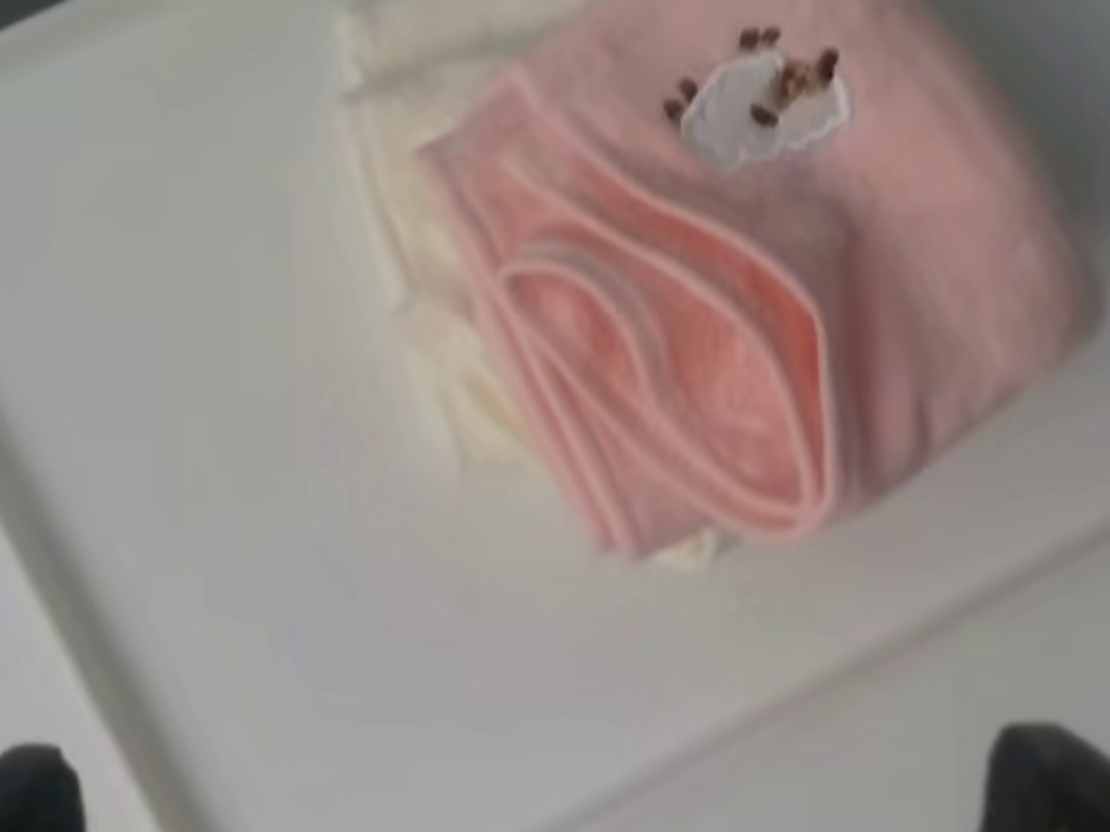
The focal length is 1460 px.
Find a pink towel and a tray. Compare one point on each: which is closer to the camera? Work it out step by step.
Pink towel: at (741, 334), depth ≈ 32.1 cm
Tray: at (370, 674), depth ≈ 38.1 cm
Comparison: 32.1 < 38.1
Closer: pink towel
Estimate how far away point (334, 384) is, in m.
0.39
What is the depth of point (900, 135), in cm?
32.9
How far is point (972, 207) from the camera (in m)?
0.32
